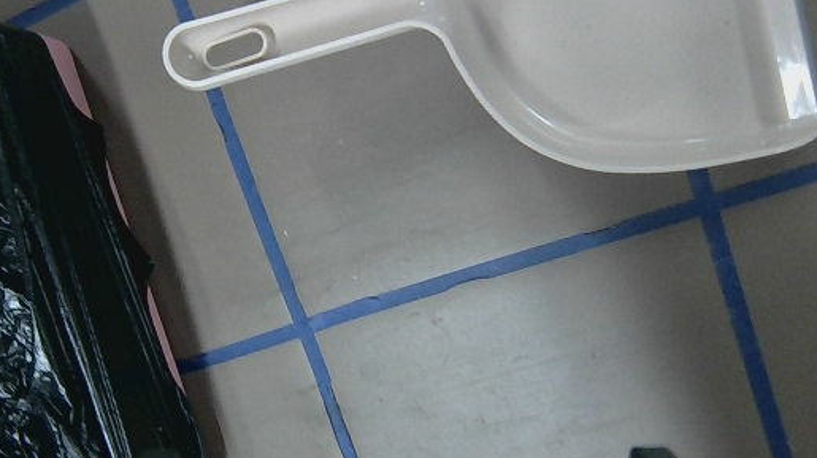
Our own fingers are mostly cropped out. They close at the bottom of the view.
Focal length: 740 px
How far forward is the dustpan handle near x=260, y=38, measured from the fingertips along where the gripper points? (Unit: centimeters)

approx. 21.0 cm

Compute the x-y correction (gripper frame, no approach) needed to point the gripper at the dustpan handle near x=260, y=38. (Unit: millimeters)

left 59 mm; up 108 mm

